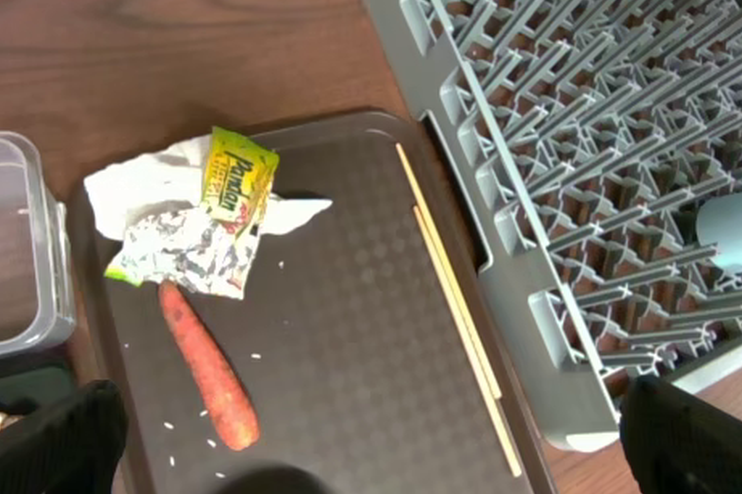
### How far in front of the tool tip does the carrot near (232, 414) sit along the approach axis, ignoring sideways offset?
196 mm.

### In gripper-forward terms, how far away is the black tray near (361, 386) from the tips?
245 mm.

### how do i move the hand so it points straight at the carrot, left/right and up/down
98 mm to the left and 208 mm down.

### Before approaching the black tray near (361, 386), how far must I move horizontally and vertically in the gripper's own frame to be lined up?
10 mm to the left and 229 mm down.

